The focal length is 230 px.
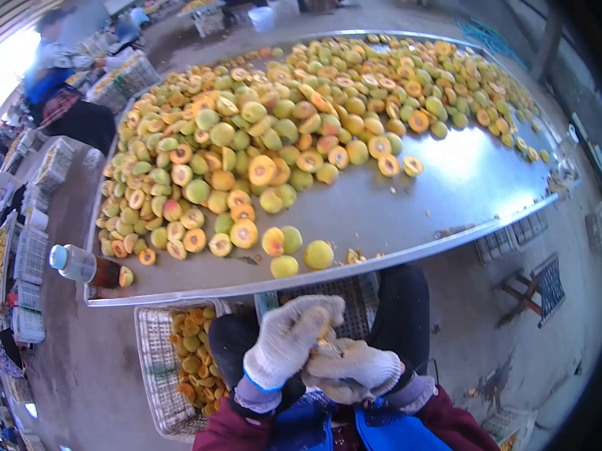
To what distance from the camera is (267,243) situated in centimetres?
50.5

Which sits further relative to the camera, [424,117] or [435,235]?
[424,117]

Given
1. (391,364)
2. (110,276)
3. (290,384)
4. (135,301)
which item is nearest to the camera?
(391,364)

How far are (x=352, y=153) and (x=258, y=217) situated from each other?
0.31 meters

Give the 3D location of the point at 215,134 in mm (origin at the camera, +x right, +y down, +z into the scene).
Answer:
(-215, -237, 534)

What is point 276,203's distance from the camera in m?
0.55

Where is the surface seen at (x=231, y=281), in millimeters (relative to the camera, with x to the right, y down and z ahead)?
(-165, 137, 529)

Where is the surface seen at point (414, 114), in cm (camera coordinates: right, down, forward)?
(37.4, -34.9, 61.3)

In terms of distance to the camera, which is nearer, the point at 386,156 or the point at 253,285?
the point at 253,285

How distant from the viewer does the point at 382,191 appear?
0.57 m

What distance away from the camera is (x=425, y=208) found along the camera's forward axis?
1.796ft

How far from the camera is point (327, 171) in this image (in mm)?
586

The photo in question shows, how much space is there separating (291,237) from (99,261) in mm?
626

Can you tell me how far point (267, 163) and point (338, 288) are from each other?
558 millimetres

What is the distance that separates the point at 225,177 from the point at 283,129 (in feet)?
0.65

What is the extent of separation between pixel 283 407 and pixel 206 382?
60.4 centimetres

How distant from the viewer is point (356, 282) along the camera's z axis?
868mm

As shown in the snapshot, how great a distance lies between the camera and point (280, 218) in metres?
0.59

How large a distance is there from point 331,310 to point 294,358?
6.9cm

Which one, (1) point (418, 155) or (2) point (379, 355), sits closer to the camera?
(2) point (379, 355)

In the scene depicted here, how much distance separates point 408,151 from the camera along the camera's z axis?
0.61 metres

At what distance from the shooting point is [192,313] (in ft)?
2.48

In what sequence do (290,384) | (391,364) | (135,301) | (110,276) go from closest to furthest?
(391,364)
(290,384)
(135,301)
(110,276)
